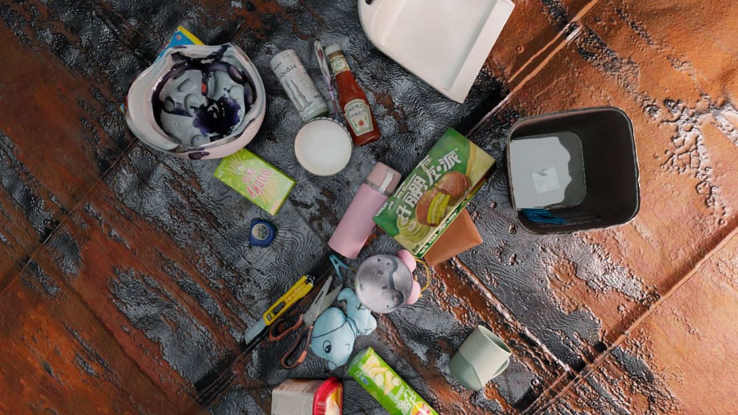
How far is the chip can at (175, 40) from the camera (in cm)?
109.6
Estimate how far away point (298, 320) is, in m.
1.10
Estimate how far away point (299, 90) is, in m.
1.04
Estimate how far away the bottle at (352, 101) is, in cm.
105.6
